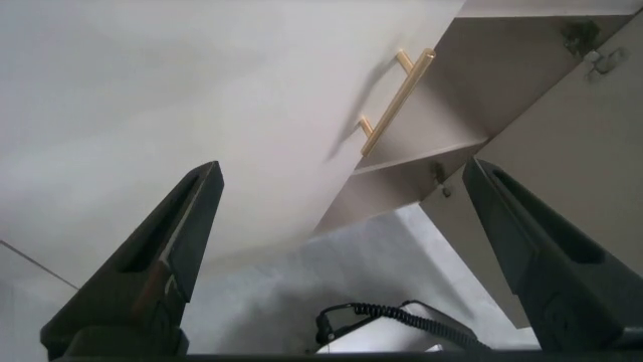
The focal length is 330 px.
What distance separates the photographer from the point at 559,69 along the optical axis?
1.757ft

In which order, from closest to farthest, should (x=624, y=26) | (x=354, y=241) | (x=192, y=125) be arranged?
1. (x=192, y=125)
2. (x=624, y=26)
3. (x=354, y=241)

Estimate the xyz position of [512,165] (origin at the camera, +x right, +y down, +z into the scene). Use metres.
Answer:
(0.391, -0.038, 0.660)

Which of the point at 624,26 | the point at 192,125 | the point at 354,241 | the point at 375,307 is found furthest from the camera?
the point at 354,241

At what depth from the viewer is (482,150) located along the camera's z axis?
2.307 ft

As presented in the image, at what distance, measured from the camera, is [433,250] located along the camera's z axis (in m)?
0.997

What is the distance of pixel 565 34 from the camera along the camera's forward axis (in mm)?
513

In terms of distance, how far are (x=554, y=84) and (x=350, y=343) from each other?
0.573 meters

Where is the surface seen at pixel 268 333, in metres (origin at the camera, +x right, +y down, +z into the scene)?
(-0.121, 0.349, 0.764)

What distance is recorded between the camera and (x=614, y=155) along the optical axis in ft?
1.693

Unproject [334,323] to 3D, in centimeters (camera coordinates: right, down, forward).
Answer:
(2.7, 27.1, 63.5)

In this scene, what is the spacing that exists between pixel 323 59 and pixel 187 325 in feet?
2.209

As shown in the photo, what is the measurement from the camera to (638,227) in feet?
1.751

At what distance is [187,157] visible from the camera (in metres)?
0.314

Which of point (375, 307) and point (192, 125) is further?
point (375, 307)

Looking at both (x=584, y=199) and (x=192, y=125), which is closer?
(x=192, y=125)

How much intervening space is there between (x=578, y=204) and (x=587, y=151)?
0.107m

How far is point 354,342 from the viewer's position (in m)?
0.596

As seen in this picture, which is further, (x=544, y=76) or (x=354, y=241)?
(x=354, y=241)

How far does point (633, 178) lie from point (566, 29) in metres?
0.258

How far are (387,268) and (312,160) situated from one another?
0.590 m

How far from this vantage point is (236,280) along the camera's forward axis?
792 millimetres

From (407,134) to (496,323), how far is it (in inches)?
27.55
